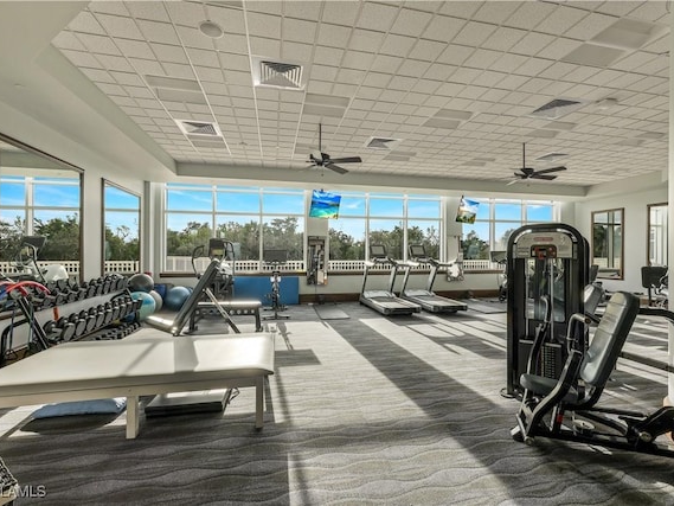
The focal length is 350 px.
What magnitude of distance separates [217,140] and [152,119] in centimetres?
127

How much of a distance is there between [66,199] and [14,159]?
121 cm

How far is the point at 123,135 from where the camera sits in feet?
17.9

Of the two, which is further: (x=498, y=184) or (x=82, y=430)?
(x=498, y=184)

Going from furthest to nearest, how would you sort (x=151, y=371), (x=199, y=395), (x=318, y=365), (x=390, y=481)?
(x=318, y=365)
(x=199, y=395)
(x=151, y=371)
(x=390, y=481)

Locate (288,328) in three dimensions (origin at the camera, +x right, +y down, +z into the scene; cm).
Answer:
(-87, 137, 633)

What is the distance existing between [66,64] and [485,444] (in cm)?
545

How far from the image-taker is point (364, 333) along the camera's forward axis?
5.95 metres

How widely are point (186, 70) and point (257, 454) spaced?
4074 millimetres

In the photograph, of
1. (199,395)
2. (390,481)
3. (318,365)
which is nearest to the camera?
(390,481)

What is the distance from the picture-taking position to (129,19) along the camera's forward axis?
320cm

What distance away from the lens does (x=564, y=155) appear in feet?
24.8

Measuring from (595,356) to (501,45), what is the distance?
121 inches

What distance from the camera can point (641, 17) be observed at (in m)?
3.06

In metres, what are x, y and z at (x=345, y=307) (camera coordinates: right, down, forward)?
(0.22, 1.40, 8.97)

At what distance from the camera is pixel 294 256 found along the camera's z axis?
33.8ft

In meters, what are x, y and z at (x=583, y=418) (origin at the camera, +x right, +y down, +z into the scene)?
(1.99, 1.34, 2.78)

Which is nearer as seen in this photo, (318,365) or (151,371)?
(151,371)

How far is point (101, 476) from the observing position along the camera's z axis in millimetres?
2137

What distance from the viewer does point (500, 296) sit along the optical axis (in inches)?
395

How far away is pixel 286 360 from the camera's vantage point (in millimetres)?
4415

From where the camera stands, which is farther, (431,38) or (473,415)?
(431,38)

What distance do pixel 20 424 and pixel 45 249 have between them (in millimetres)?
3021
